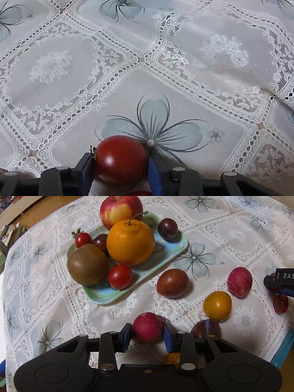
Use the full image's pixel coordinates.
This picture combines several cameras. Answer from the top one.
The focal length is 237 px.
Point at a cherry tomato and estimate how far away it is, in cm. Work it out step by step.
Location: (121, 159)
Opposite edges: (120, 135), (122, 185)
Size in the image = sqrt((122 - 120)**2 + (185 - 135)**2) = 50 px
Physical size ~ 2.9 cm
Distance = focal length * physical size / size in the image = 237 * 2.9 / 50 = 13.7 cm
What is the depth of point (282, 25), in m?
0.176
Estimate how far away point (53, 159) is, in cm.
17.2
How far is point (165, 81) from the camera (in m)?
0.205
